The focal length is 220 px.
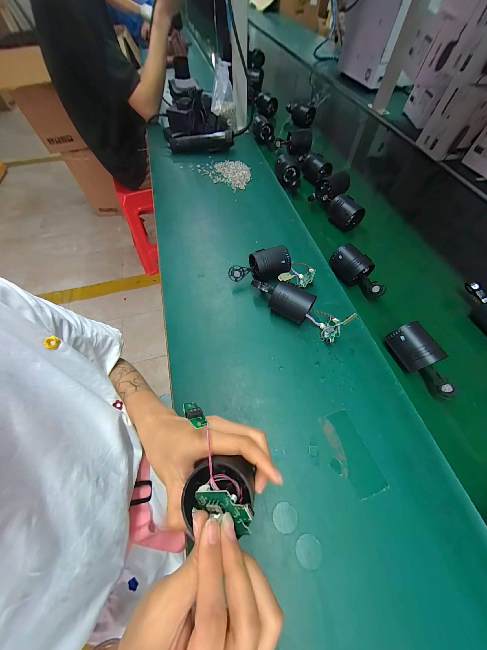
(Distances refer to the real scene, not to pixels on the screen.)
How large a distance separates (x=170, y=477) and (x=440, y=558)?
32.2cm

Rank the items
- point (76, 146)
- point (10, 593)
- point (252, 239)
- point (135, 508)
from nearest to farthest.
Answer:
point (10, 593) → point (135, 508) → point (252, 239) → point (76, 146)

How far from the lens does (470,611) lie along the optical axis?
0.759 feet

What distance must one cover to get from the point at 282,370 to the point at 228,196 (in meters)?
0.501

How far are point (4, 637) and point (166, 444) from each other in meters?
0.136

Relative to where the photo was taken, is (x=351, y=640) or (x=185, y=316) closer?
(x=351, y=640)

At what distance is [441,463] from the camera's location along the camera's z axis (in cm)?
28.7

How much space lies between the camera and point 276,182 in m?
0.622

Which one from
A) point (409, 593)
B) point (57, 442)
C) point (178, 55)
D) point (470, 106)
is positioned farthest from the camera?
point (178, 55)

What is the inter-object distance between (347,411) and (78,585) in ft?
1.105

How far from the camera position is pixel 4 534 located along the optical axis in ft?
0.512

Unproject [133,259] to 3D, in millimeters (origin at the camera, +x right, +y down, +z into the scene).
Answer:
(-769, -457, 1545)

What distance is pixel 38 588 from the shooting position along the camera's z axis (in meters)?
0.164

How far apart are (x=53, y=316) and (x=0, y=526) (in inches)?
7.23

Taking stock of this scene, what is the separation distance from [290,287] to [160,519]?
39.6cm

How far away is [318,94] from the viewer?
4.587 feet

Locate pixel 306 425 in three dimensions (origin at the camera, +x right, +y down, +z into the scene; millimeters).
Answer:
(90, 144, 317)

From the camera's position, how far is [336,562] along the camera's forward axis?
246 millimetres

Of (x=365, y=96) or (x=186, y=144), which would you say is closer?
(x=186, y=144)

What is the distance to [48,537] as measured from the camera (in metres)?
0.182

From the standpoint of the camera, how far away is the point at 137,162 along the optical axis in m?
1.007

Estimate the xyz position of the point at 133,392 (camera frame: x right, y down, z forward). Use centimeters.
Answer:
(-15.2, 9.3, 30.5)

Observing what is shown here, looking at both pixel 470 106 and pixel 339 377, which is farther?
pixel 470 106
